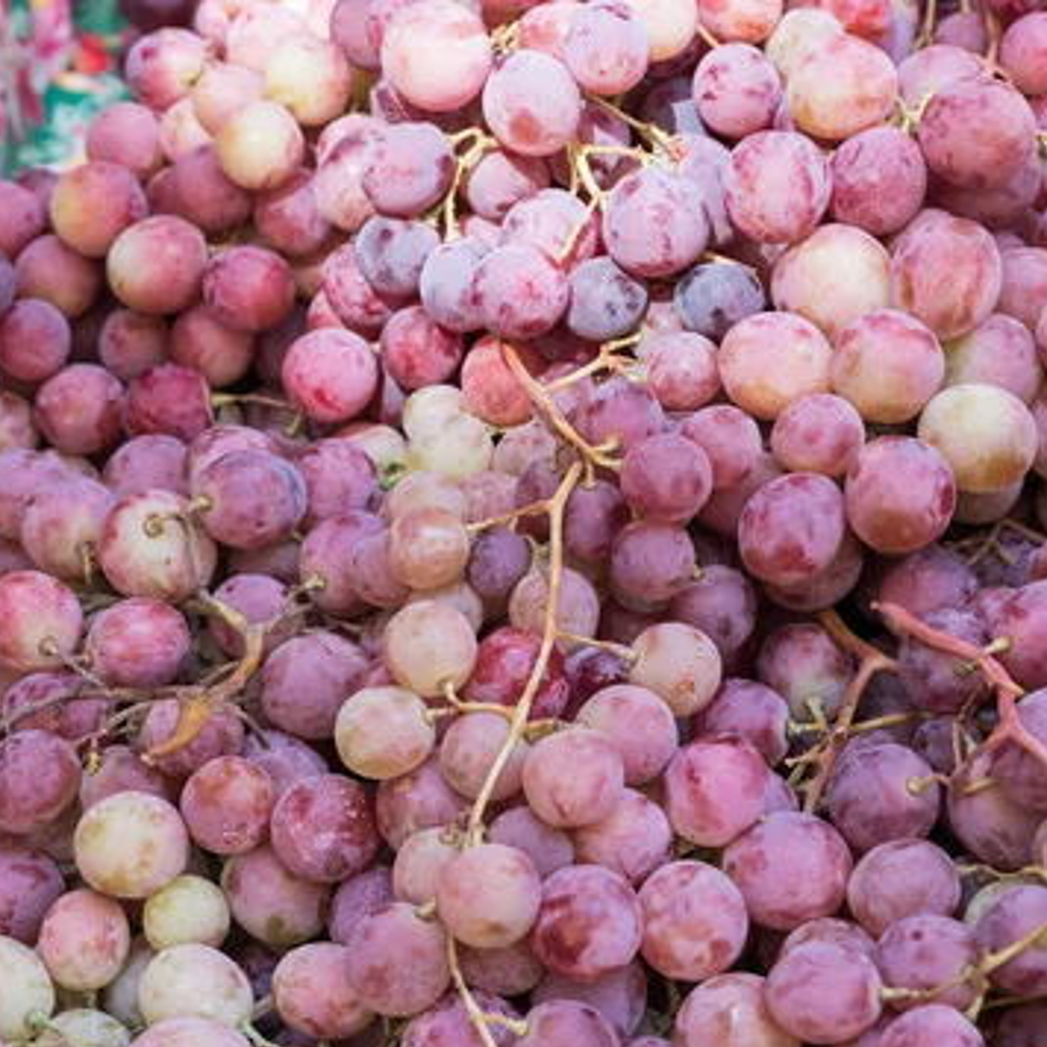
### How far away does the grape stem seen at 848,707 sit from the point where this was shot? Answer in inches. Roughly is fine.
~18 inches

